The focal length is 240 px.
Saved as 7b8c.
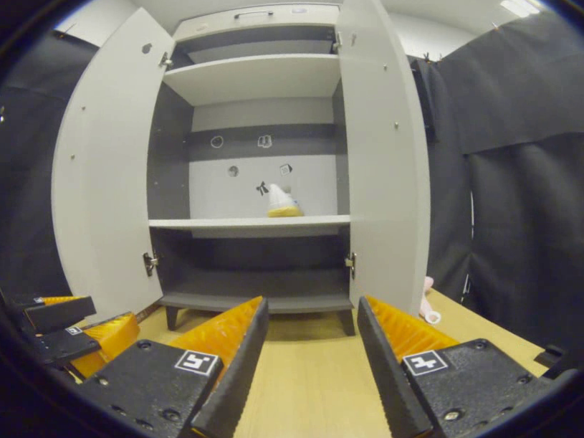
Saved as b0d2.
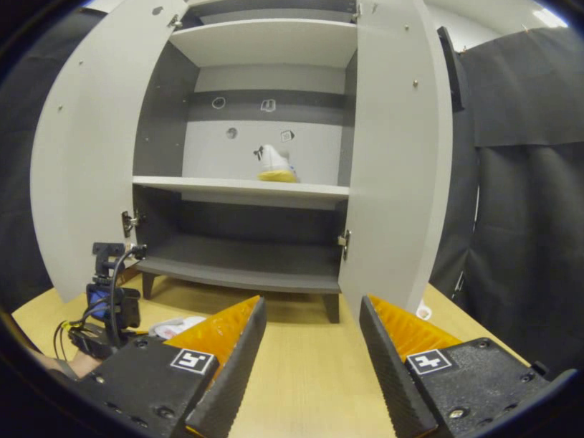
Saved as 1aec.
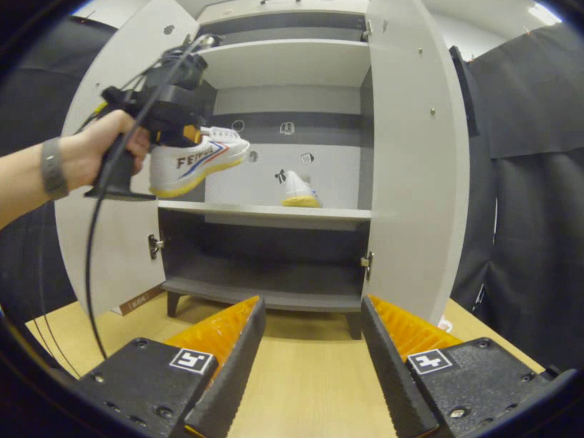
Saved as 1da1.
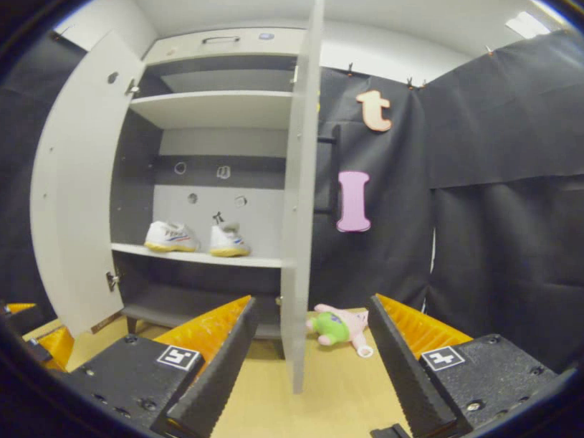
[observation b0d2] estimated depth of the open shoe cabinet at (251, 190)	45 centimetres.
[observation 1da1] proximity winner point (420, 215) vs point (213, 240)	Point (213, 240).
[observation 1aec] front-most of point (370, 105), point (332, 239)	Point (370, 105).
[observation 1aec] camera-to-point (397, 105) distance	27 centimetres.
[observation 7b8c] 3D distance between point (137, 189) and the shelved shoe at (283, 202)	33 centimetres.
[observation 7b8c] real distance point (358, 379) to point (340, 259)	44 centimetres.
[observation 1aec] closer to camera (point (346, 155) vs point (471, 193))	Point (346, 155).
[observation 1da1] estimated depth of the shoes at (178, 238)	52 centimetres.
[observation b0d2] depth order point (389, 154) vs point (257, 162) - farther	Point (257, 162).
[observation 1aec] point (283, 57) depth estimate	46 centimetres.
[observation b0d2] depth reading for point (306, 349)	37 centimetres.
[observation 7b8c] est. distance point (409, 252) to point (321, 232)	48 centimetres.
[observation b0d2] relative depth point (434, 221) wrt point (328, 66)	-41 centimetres.
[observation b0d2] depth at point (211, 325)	11 centimetres.
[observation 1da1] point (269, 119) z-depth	65 centimetres.
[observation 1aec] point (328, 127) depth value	64 centimetres.
